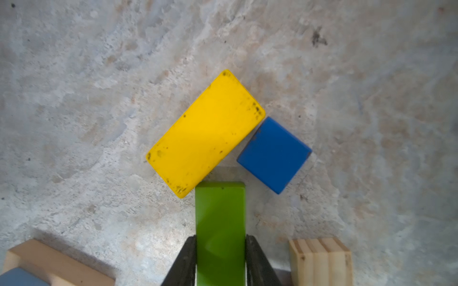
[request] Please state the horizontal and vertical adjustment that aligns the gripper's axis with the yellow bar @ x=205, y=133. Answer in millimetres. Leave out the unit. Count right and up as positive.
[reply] -6, 61
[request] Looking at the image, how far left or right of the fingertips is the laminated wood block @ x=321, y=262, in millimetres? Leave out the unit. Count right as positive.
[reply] 57
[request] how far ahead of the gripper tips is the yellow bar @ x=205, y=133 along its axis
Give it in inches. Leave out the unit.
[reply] 0.5
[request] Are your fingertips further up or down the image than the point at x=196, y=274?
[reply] up
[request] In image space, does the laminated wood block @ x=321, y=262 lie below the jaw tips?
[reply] yes
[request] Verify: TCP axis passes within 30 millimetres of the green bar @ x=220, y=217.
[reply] yes
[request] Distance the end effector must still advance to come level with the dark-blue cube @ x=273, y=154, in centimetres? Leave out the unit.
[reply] 1.6
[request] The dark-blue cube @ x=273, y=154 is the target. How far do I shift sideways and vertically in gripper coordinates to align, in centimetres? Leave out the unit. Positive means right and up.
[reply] 3.0, 4.8
